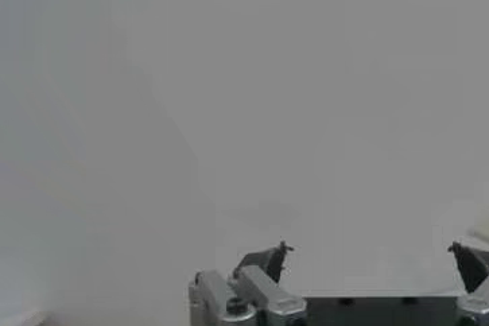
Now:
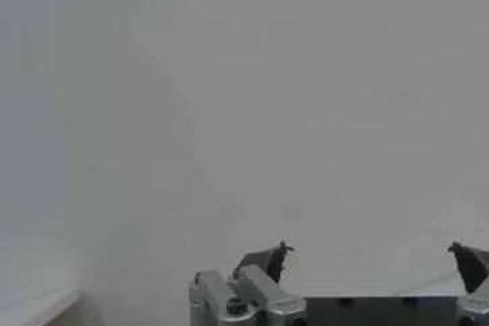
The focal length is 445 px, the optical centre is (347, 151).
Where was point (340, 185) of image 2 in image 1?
[311, 208]
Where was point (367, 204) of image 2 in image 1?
[338, 227]
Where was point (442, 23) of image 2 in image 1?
[415, 50]
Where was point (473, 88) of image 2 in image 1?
[444, 114]
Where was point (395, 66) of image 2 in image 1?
[368, 91]
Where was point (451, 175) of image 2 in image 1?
[422, 200]
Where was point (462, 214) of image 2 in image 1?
[433, 239]
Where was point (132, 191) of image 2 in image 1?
[100, 212]
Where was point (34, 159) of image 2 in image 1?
out of view
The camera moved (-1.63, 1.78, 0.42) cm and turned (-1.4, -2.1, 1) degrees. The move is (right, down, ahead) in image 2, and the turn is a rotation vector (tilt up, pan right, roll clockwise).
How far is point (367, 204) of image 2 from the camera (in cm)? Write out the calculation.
In image 1: (338, 227)
Lens distortion: small
With the camera's turn undone = (338, 227) rotated by (1.4, 2.1, -1) degrees = (356, 216)
Disparity in y = 216 - 204 = 12 px
Pixels from centre = 216 - 151 = 65 px
Depth = (focal length · move down - pixels from centre · move ahead) / disparity = (445 · 1.78 - 65 · 0.42) / 12 = (792.1 - 27.3) / 12 = 764.8 / 12 = 63.7 cm
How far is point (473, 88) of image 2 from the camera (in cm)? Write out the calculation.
In image 1: (444, 114)
Lens distortion: small
With the camera's turn undone = (444, 114) rotated by (1.4, 2.1, -1) degrees = (461, 101)
Disparity in y = 101 - 88 = 13 px
Pixels from centre = 101 - 151 = -50 px
Depth = (focal length · move down - pixels from centre · move ahead) / disparity = (445 · 1.78 - (-50) · 0.42) / 13 = (792.1 - (-21)) / 13 = 813.1 / 13 = 62.5 cm
